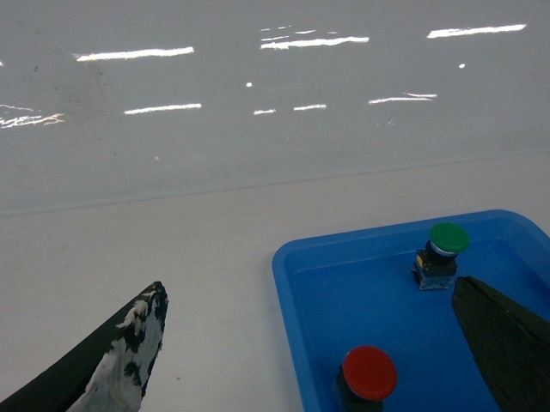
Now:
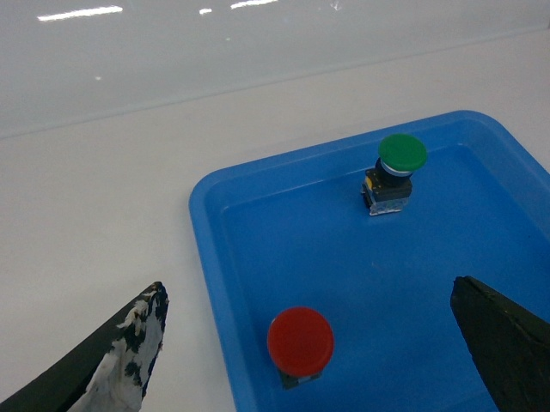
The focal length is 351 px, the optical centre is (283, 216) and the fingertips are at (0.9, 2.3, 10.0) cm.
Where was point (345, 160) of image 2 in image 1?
[399, 242]
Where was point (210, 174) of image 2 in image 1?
[289, 242]
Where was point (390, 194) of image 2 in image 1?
[438, 271]
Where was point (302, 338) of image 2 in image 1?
[371, 369]
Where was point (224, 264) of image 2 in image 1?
[299, 315]
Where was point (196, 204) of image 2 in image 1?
[278, 265]
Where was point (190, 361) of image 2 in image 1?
[265, 395]
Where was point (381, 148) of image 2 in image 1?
[431, 232]
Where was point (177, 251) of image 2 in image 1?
[257, 302]
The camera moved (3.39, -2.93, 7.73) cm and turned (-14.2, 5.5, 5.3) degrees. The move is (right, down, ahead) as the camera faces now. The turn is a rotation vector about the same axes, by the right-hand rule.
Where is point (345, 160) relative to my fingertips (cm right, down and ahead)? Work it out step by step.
Same point in image 1: (399, 242)
Lens distortion: small
With the camera's turn undone = (399, 242) rotated by (14.2, -5.5, -5.3) degrees = (362, 146)
Shift in x = 362 - 345 = 17 px
Pixels from centre = 362 - 283 = 79 px
Depth = (focal length * move right - pixels from centre * move ahead) / shift = (351 * 3.39 - 79 * 7.73) / 17 = (1189.89 - 610.67) / 17 = 579.22 / 17 = 34.1 cm
Right of the camera ≈ 6.1 cm
Down from the camera ≈ -5.6 cm
Offset = (right, down, depth) - fingertips = (6.1, -5.6, 34.1) - (0.9, 2.3, 10.0) = (5.2, -7.9, 24.1) cm
Between the fingers? no
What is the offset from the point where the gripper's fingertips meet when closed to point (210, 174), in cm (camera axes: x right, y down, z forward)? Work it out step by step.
Same point in image 1: (289, 242)
Lens distortion: small
With the camera's turn undone = (289, 242) rotated by (14.2, -5.5, -5.3) degrees = (253, 155)
Shift in x = 253 - 210 = 43 px
Pixels from centre = 253 - 283 = -30 px
Depth = (focal length * move right - pixels from centre * move ahead) / shift = (351 * 3.39 - (-30) * 7.73) / 43 = (1189.89 - (-231.9)) / 43 = 1421.79 / 43 = 33.1 cm
Right of the camera = (x - centre x) * depth / focal length = (210 - 283) * 33.1 / 351 = -6.9 cm
Down from the camera = (y - centre y) * depth / focal length = (174 - 216) * 33.1 / 351 = -4.0 cm
Offset = (right, down, depth) - fingertips = (-6.9, -4.0, 33.1) - (0.9, 2.3, 10.0) = (-7.8, -6.3, 23.1) cm
Between the fingers? no
